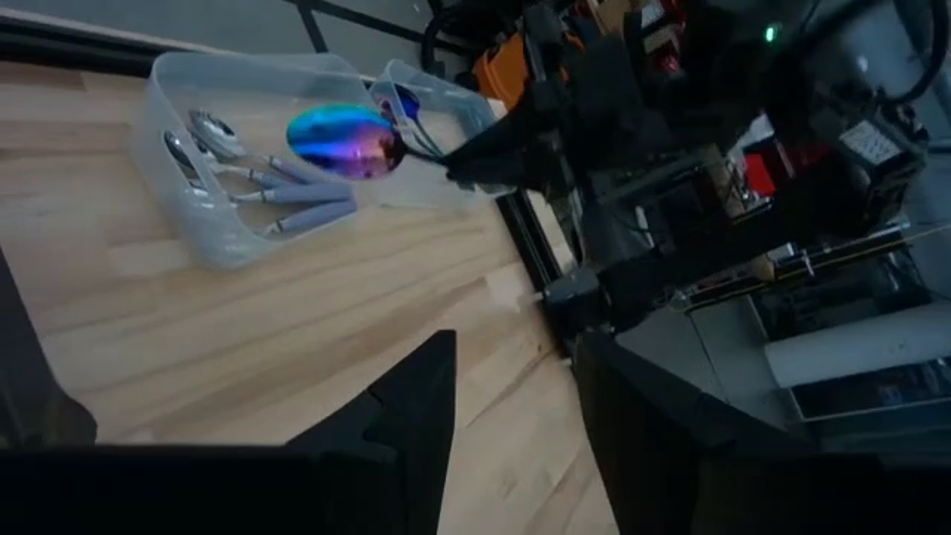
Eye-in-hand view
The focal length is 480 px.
**Looking at the image, does the silver spoons at x=250, y=174 sit to the right of the end effector? (Y/N)**
N

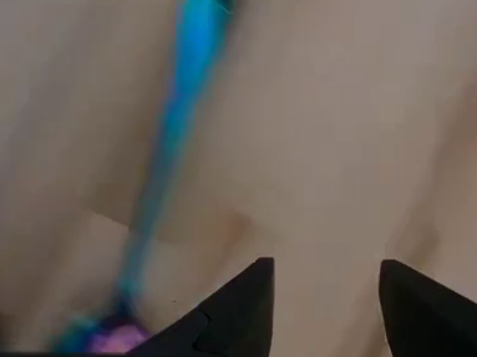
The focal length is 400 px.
**Looking at the image, does the rainbow spoon at x=165, y=184 sit to the right of the end effector? (Y/N)**
N

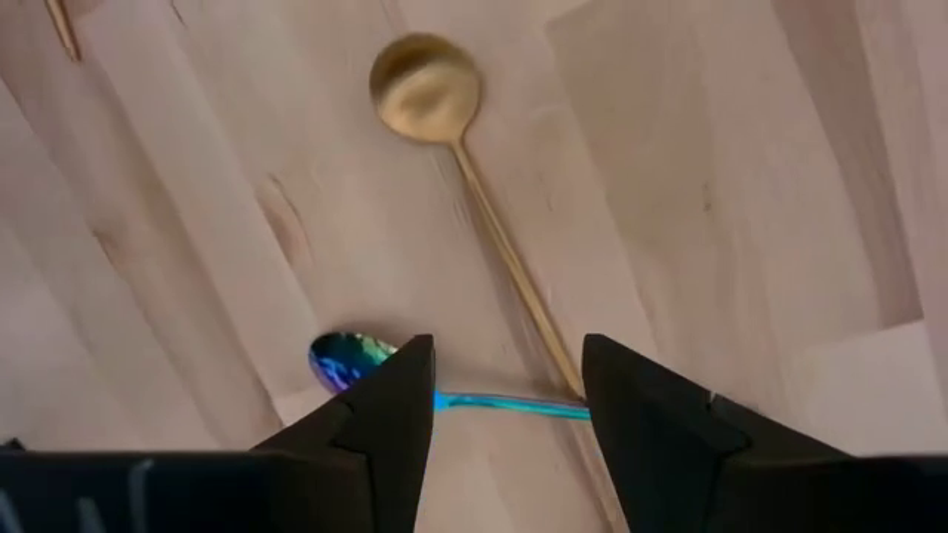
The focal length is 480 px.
**Looking at the image, does the gold spoon at x=427, y=86 sit to the right of the end effector? (Y/N)**
N

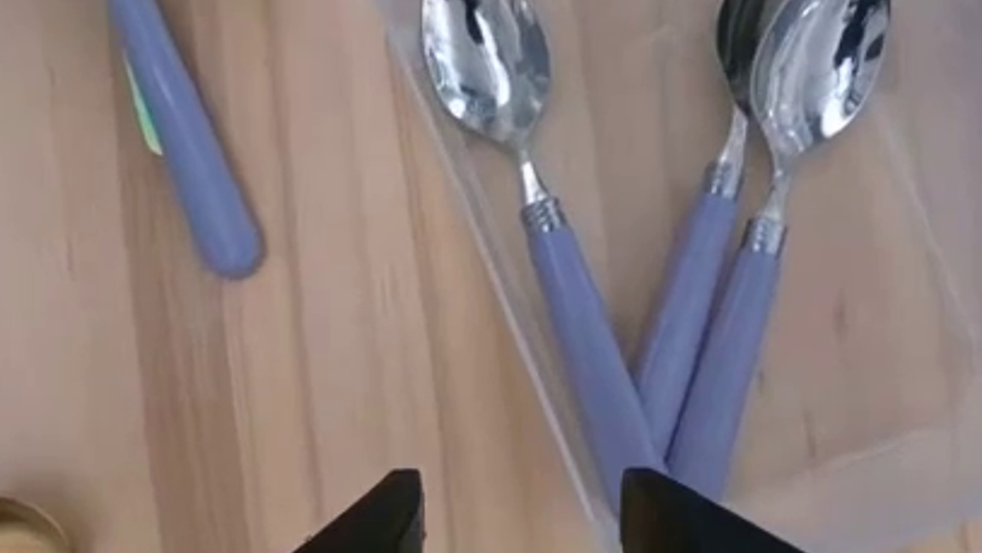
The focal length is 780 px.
**Looking at the image, does the lavender handle sit to the right of the end effector? (Y/N)**
N

